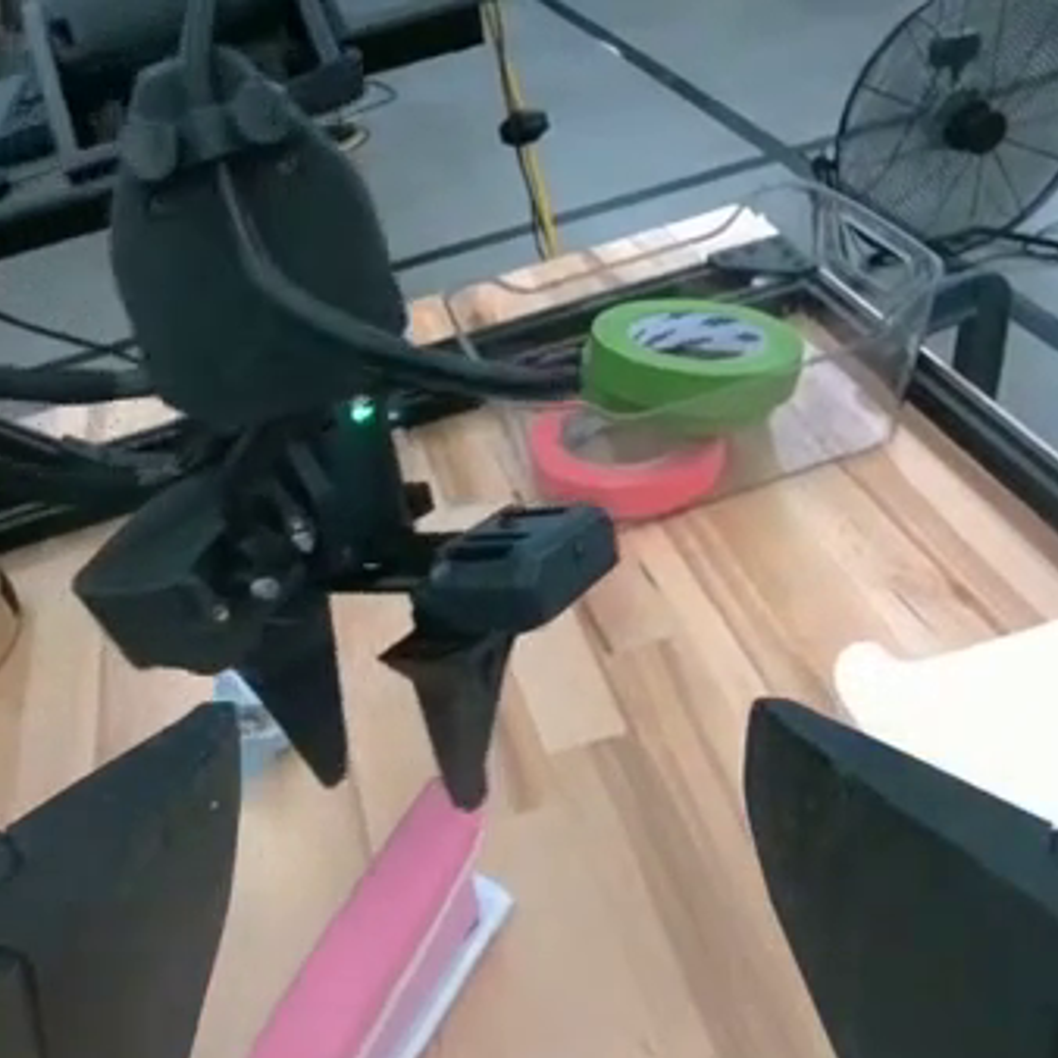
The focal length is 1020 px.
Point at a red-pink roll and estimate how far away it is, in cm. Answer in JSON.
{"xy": [640, 489], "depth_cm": 59.1}
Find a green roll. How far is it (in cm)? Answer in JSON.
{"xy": [687, 361], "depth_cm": 56.7}
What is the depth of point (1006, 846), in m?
0.071
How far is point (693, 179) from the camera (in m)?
2.869
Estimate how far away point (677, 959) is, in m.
0.409
